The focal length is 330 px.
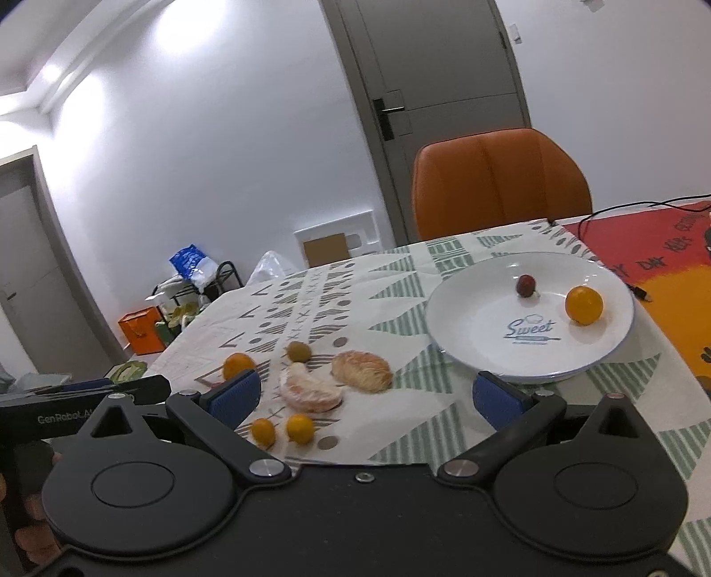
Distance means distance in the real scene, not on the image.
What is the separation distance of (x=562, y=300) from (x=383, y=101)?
154.4cm

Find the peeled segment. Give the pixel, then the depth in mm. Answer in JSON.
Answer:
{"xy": [311, 391], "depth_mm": 296}

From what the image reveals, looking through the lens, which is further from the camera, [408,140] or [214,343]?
[408,140]

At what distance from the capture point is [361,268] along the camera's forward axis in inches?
22.00

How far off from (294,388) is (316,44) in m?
1.764

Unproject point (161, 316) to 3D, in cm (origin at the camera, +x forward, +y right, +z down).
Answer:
(200.0, -141.9, 16.4)

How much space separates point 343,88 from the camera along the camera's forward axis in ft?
4.840

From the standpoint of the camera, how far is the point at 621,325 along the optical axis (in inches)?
8.52

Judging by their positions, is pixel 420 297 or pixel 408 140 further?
pixel 408 140

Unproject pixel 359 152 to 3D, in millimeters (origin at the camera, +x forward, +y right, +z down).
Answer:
(1631, -32, -739)

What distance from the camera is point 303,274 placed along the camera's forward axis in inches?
24.45

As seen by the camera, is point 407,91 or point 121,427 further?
point 407,91

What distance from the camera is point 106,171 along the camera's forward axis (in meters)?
1.731

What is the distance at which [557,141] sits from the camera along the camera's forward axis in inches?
48.78

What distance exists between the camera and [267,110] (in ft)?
5.088

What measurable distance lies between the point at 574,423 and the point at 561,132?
1.570 metres

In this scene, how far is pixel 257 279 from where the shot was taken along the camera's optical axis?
1.756m

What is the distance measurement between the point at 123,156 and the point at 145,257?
29.93 inches
